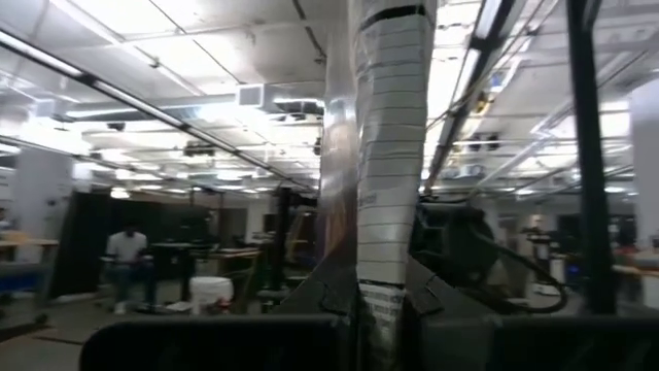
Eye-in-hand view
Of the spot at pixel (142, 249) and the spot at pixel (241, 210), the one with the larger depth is the spot at pixel (241, 210).
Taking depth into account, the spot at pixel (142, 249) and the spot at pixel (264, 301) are 12 ft apart.
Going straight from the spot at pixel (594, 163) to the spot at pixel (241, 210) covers 15 ft.
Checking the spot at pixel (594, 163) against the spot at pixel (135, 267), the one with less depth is the spot at pixel (594, 163).
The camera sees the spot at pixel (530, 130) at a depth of 14 ft.
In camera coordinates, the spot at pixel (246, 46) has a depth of 11 ft.
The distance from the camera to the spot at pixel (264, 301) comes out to 4 ft.
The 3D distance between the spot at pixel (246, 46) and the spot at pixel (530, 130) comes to 12 ft.
